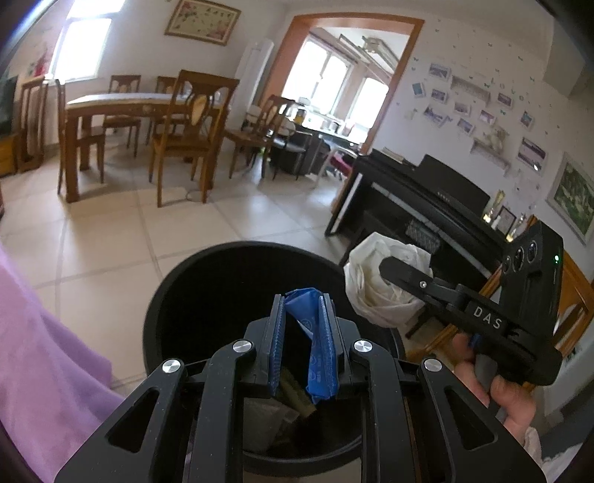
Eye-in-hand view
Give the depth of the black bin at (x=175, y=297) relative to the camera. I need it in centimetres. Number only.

19.3

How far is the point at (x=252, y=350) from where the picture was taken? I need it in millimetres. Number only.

73

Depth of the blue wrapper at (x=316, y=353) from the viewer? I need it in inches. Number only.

3.9

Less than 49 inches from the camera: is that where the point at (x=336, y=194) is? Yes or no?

No

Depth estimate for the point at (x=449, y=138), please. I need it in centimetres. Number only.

135.7

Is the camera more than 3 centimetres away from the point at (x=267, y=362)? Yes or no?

Yes

